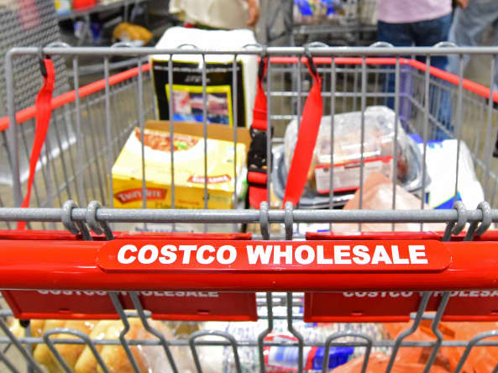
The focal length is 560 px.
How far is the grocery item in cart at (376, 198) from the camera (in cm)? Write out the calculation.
Edges: (331, 227), (420, 225)
True span ~ 21.0 cm
Apparent span = sqrt((420 - 331)**2 + (227 - 225)**2) = 89 px
Depth = focal length * true span / apparent span = 560 * 21.0 / 89 = 132.1 cm
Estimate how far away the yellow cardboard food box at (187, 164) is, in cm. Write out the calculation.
Edges: (113, 165), (246, 165)
True span ~ 32.3 cm
Apparent span = 246 - 113 = 133 px
Depth = focal length * true span / apparent span = 560 * 32.3 / 133 = 136.0 cm
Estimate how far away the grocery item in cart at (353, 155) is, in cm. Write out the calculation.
Edges: (285, 157), (417, 149)
True span ~ 35.2 cm
Apparent span = sqrt((417 - 285)**2 + (157 - 149)**2) = 132 px
Depth = focal length * true span / apparent span = 560 * 35.2 / 132 = 149.3 cm
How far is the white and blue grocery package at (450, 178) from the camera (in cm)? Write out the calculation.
Edges: (450, 138), (450, 209)
True span ~ 17.7 cm
Apparent span = 209 - 138 = 71 px
Depth = focal length * true span / apparent span = 560 * 17.7 / 71 = 139.6 cm
